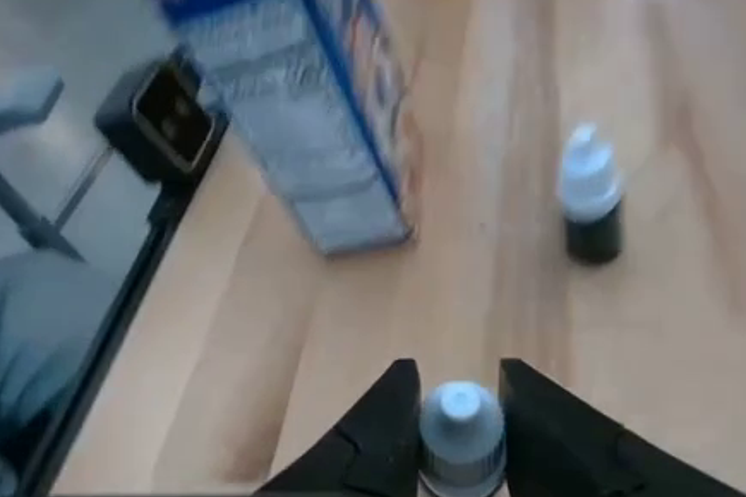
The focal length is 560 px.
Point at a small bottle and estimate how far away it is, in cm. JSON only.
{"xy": [590, 180], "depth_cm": 15.8}
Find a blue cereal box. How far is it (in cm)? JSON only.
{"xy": [285, 36], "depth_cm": 14.9}
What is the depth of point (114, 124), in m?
0.26
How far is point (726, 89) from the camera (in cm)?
21.3
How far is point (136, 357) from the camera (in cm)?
23.2
